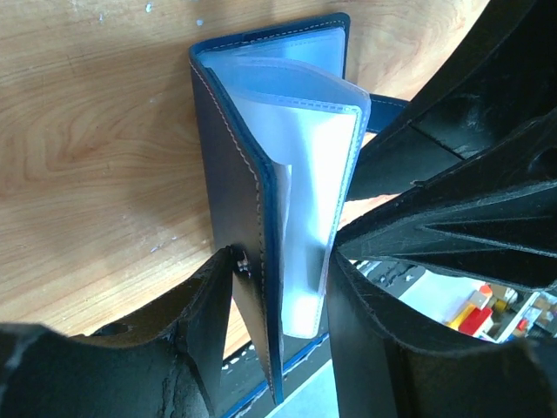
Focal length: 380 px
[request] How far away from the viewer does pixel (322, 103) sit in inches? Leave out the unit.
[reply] 4.1
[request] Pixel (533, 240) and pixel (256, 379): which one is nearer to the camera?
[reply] pixel (533, 240)
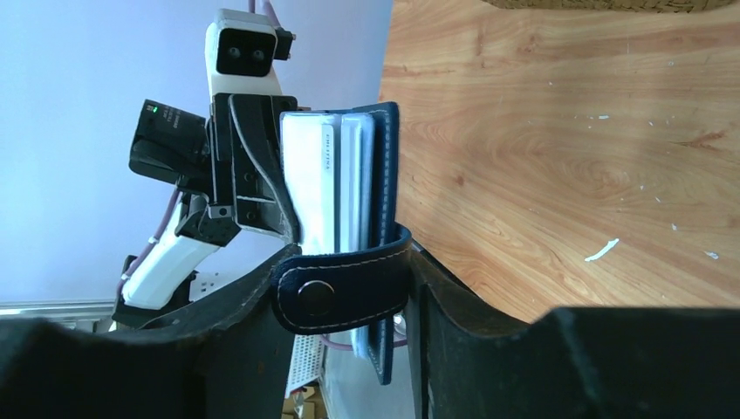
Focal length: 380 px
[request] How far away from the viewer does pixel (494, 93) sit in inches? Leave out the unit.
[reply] 16.7
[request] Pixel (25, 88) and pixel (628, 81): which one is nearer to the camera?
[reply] pixel (628, 81)
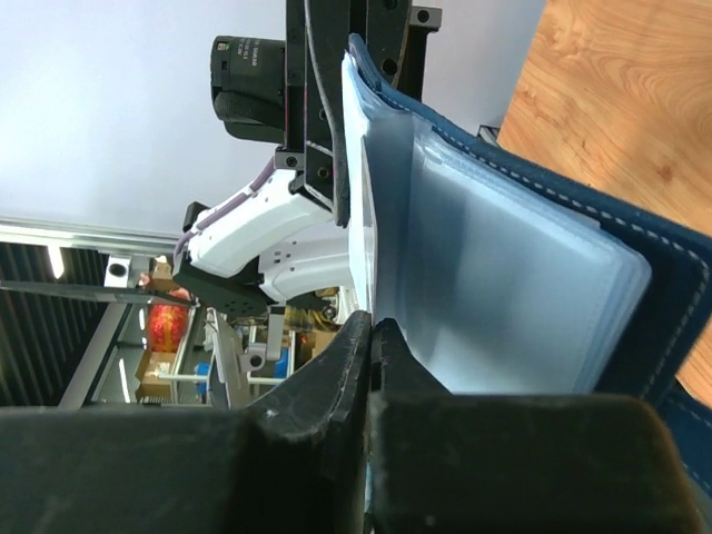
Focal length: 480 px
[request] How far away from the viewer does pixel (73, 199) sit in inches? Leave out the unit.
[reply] 32.2
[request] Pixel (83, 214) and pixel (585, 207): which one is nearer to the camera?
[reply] pixel (585, 207)
